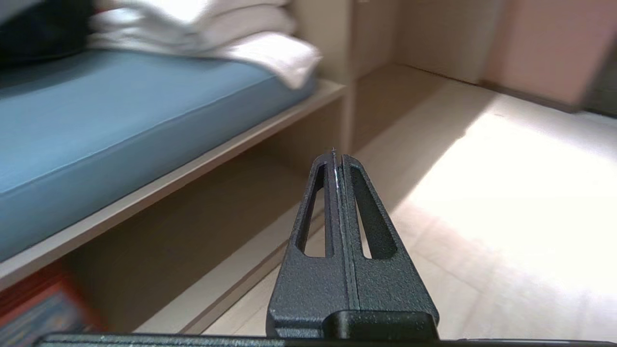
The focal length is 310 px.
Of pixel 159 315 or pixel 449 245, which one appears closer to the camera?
pixel 159 315

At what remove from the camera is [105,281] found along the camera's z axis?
31.27 inches

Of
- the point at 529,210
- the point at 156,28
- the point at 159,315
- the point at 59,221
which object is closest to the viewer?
the point at 59,221

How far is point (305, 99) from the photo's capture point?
681 millimetres

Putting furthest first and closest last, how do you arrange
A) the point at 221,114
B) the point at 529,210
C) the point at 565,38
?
the point at 565,38 > the point at 529,210 > the point at 221,114

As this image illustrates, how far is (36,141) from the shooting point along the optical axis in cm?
41.5

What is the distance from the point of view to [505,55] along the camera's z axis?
147.5cm

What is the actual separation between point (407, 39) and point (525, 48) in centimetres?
56.8

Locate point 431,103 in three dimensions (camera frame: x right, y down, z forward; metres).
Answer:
(0.573, -0.350, 1.472)

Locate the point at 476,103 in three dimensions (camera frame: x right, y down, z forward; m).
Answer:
(0.790, -0.351, 1.469)

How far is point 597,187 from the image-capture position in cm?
106.8

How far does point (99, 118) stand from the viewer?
0.459m

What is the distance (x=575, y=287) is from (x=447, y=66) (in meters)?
1.223

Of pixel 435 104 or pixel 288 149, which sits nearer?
pixel 288 149

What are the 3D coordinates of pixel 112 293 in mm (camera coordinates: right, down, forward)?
(-490, 287, 771)

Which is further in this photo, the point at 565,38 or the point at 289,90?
the point at 565,38

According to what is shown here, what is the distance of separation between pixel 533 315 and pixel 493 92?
45.39 inches

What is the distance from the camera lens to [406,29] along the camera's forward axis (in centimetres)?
169.3

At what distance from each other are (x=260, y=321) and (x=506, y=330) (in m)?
0.581

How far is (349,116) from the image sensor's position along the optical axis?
0.790 m

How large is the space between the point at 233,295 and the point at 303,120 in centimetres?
50.3

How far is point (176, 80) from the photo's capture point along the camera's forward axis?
547mm

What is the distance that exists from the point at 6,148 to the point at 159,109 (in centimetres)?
19.1
